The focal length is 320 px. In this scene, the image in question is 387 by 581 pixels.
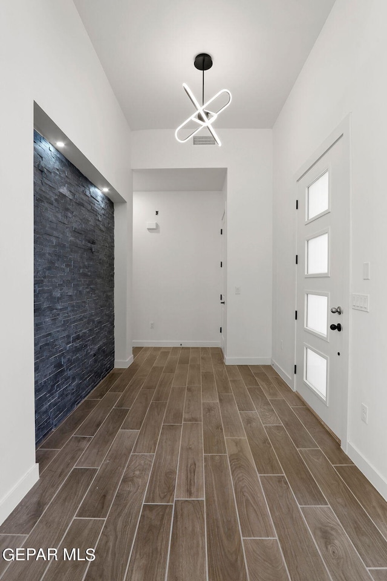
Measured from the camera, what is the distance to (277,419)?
8.54 ft

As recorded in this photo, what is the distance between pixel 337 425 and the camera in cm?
227

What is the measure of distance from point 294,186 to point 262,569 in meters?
3.14

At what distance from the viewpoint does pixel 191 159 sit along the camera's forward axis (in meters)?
4.35

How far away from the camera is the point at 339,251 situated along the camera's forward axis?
7.41ft

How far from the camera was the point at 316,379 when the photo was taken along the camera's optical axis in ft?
8.99

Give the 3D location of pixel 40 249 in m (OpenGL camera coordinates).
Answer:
(-1.07, 0.29, -2.22)

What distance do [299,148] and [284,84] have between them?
78cm

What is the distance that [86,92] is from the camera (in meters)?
2.66

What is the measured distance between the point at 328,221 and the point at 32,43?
224 cm

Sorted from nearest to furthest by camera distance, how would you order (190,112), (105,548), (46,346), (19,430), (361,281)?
(105,548)
(19,430)
(361,281)
(46,346)
(190,112)

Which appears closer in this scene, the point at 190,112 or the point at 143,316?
the point at 190,112

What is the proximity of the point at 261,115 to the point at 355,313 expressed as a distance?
3106 millimetres

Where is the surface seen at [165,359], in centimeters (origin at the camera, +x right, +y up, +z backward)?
(-42, -103, -471)

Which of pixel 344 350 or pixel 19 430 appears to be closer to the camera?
pixel 19 430

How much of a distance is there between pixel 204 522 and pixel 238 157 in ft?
13.6

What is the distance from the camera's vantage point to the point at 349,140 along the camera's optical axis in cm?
207

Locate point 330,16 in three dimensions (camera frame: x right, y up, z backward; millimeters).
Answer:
(1047, 2097, -2412)

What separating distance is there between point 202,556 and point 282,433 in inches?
49.0

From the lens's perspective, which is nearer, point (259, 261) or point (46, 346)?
point (46, 346)

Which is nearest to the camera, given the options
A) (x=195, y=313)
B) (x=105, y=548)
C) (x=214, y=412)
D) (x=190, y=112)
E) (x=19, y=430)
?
(x=105, y=548)

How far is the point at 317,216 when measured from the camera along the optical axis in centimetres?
268

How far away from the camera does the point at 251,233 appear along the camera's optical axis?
438cm
